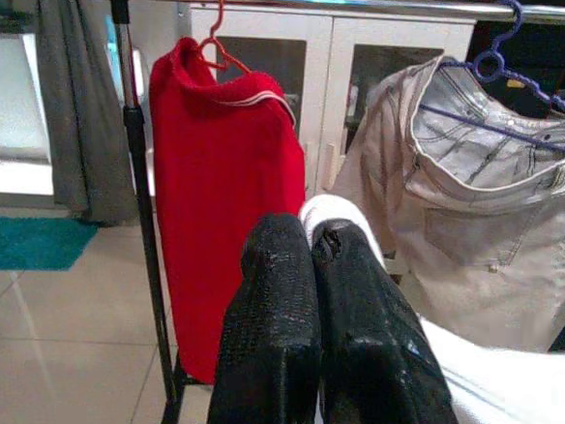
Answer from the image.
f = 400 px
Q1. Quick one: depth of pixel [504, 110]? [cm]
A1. Maybe 62.4 cm.

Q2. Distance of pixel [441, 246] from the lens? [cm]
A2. Looks like 64.8 cm.

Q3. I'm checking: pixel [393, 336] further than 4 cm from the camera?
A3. yes

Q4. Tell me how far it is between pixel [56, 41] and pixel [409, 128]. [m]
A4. I get 1.088 m.

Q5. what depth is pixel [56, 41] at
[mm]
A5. The depth is 1118 mm.

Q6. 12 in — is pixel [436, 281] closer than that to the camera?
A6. no

